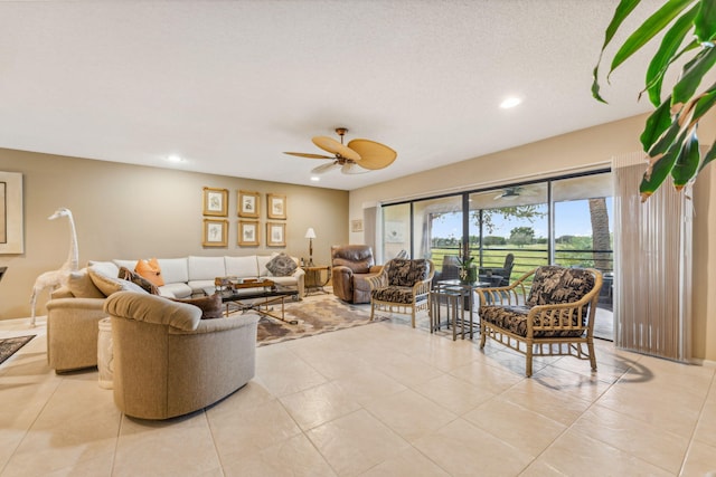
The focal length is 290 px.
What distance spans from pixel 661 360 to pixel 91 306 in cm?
518

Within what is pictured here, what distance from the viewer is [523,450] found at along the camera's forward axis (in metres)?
1.58

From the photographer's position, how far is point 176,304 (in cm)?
183

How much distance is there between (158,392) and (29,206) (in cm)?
449

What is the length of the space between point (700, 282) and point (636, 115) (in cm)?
174

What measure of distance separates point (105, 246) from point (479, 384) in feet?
18.7

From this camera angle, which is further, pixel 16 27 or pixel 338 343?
pixel 338 343

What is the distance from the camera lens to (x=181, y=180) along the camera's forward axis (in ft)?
17.4

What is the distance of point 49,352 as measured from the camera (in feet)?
7.84

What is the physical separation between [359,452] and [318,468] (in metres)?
0.24

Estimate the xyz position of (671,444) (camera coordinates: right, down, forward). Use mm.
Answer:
(1774, 1164, 1634)

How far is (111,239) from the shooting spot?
4742 millimetres

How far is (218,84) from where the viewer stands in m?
2.44

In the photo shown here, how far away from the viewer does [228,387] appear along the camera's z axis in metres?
2.08

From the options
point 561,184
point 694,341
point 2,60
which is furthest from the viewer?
point 561,184

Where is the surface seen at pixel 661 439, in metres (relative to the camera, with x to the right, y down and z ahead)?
(1.75, 1.16, 1.67)

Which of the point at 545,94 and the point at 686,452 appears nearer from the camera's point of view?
the point at 686,452

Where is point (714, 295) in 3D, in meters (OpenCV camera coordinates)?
(3.26, 0.52, 2.64)

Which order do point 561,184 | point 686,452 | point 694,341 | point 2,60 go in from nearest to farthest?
point 686,452 < point 2,60 < point 694,341 < point 561,184

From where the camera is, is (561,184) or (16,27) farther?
(561,184)

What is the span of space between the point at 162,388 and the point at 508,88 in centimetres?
344

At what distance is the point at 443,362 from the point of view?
107 inches

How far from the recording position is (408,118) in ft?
10.3
